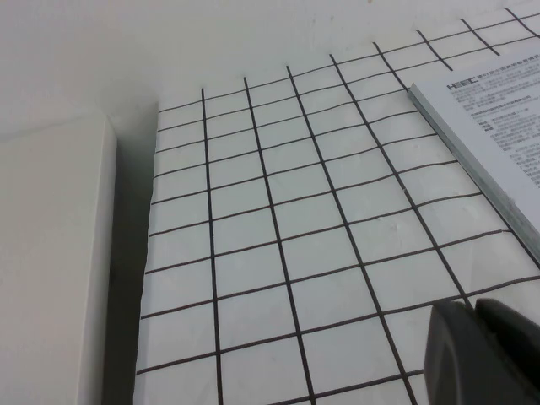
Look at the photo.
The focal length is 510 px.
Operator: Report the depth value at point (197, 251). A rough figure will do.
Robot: Measured from the camera, point (197, 251) is 391 mm away.
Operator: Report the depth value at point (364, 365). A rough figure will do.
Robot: Measured from the camera, point (364, 365) is 290 mm away.
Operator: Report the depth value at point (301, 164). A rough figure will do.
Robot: Measured from the camera, point (301, 164) is 443 mm away.
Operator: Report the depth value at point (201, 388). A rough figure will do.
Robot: Measured from the camera, point (201, 388) is 304 mm away.
